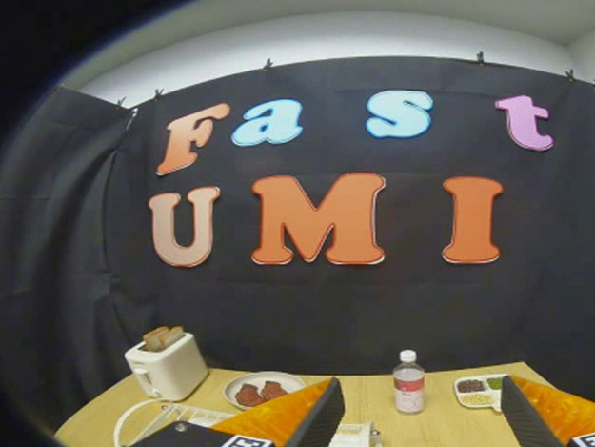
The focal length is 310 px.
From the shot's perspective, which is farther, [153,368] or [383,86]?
[383,86]

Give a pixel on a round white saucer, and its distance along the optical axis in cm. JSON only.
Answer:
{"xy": [258, 381], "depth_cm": 67.5}

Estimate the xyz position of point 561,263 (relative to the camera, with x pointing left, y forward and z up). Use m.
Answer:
(-0.670, 0.589, -0.096)

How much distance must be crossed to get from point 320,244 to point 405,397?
442 mm

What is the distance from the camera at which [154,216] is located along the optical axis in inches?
35.45

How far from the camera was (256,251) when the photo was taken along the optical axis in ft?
2.622

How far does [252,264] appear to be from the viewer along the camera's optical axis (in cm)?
80.0

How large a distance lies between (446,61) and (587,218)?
2.172ft

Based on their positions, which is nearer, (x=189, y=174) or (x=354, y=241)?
(x=354, y=241)

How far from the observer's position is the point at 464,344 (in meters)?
0.641

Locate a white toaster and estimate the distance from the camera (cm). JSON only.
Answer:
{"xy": [167, 364], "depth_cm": 57.3}

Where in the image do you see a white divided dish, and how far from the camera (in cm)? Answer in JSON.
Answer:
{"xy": [476, 391], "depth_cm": 49.9}

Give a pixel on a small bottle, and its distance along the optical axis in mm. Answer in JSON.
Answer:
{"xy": [410, 382], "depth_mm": 465}

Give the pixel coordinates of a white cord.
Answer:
(115,434)

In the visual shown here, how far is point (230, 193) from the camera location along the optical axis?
2.735 feet

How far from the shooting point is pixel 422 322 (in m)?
0.676

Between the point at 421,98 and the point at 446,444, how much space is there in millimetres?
905

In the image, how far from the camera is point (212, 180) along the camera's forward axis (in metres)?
0.853

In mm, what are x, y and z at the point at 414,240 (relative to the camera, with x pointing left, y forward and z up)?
(-274, 698, -44)

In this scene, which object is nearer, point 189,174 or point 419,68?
point 419,68

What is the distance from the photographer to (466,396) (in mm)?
491

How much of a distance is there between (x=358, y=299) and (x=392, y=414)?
12.64 inches
